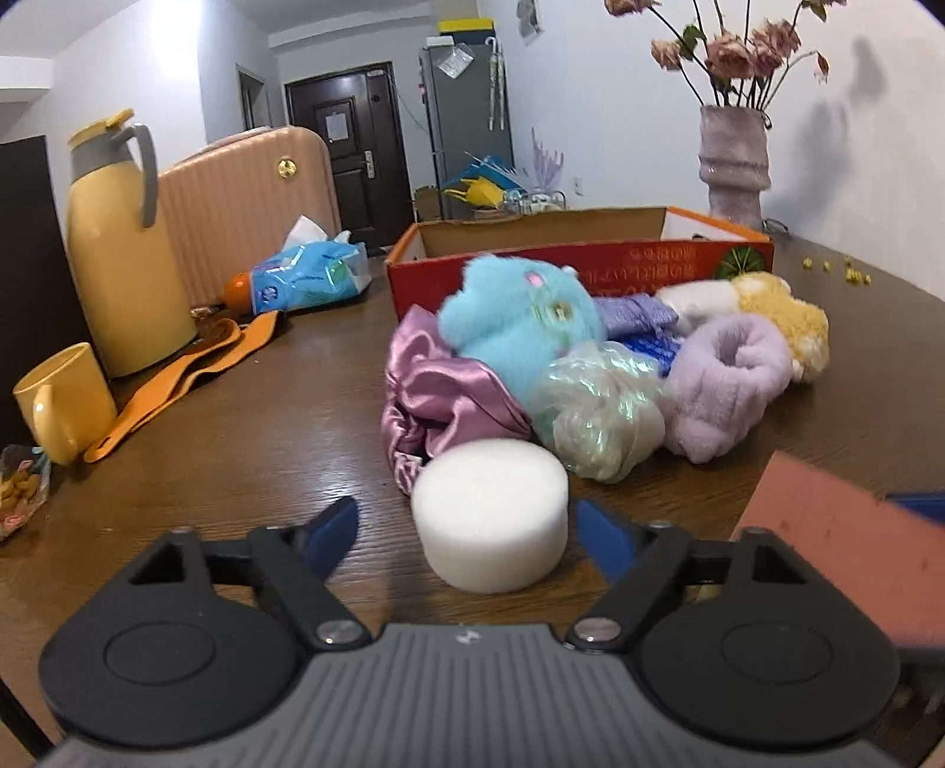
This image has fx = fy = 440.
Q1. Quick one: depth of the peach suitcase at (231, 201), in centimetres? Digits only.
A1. 50.4

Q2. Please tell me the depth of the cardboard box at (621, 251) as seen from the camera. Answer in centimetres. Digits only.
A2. 31.0

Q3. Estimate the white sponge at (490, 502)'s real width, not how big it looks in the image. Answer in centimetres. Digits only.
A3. 5.6

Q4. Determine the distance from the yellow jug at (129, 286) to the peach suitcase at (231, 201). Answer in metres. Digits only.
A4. 0.201

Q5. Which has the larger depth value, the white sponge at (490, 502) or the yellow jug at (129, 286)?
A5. yellow jug

